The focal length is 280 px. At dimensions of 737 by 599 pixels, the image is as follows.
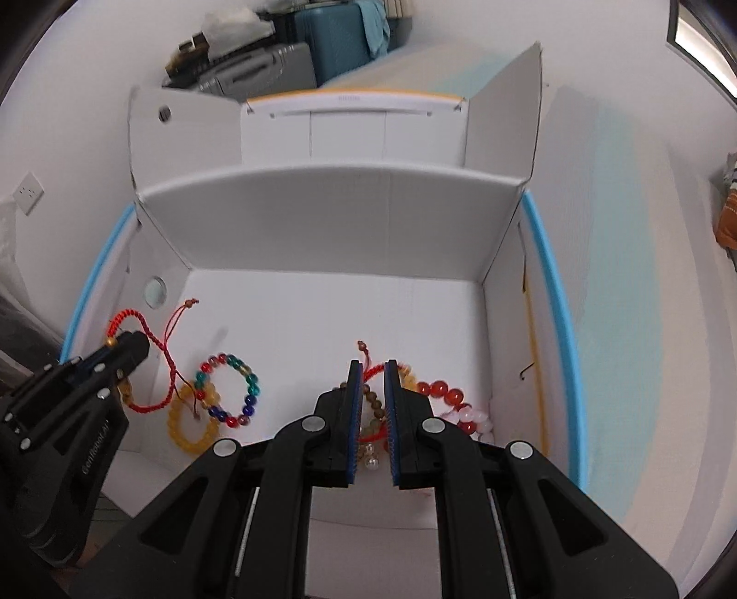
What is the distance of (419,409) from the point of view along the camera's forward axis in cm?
8.6

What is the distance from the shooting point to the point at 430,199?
188 mm

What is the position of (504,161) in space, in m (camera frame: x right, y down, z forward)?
(0.108, -0.117, 0.202)

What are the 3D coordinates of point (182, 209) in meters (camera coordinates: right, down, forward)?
(-0.176, -0.082, 0.204)

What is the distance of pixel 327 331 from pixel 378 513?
158 millimetres

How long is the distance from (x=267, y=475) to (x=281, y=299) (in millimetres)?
223

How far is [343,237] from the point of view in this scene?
23.0cm

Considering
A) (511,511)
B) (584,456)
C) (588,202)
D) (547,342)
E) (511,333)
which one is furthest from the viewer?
(588,202)

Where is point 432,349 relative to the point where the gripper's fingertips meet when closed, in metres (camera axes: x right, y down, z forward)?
(0.046, 0.005, 0.103)

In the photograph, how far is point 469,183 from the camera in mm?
171

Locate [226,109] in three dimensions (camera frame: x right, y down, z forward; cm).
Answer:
(-21.6, -27.5, 29.9)

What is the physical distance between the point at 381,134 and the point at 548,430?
15.36 inches

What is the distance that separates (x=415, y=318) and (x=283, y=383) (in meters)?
0.127

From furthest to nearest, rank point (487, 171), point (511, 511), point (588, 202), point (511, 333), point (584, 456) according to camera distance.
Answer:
point (588, 202) > point (487, 171) > point (511, 333) > point (584, 456) > point (511, 511)

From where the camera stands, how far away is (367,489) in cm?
17.8

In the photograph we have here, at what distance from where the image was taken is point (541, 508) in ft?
0.137

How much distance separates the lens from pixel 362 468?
18.5cm

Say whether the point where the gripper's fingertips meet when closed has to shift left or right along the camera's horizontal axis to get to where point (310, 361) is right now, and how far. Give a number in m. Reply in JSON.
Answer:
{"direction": "left", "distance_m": 0.056}

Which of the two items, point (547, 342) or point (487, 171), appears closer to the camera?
point (547, 342)

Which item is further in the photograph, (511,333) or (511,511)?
(511,333)

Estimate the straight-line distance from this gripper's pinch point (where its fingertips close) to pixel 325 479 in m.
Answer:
0.070

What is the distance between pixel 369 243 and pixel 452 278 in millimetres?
86

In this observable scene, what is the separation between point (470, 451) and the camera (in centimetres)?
6.4

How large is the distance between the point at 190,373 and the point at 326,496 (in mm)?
168

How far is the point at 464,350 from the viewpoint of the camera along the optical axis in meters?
0.231

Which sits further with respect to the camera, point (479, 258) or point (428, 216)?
point (479, 258)

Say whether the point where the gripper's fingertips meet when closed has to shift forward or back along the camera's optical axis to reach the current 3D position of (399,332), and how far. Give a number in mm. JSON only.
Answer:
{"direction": "forward", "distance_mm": 112}
